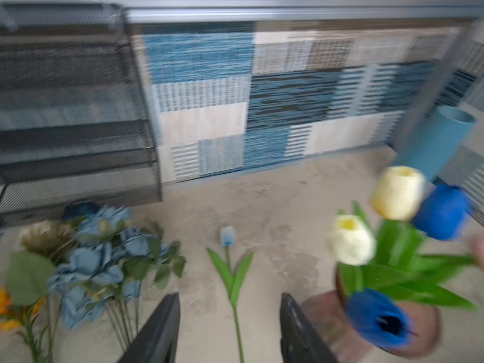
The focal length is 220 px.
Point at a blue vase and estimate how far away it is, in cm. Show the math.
Location: (433, 147)
Edge pixels: (420, 131), (451, 156)
Size in the image = √((451 − 420)² + (156 − 131)²) = 40 px
Physical size ≈ 8.7 cm
Distance from the camera = focal length × physical size ÷ size in the image = 220 × 8.7 ÷ 40 = 47.8 cm
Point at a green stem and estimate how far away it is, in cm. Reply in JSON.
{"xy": [234, 307], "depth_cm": 41.3}
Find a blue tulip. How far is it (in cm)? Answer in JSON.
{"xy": [444, 210], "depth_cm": 17.8}
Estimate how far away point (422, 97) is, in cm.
67.9
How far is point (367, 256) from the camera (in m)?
0.17
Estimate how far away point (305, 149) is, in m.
0.71
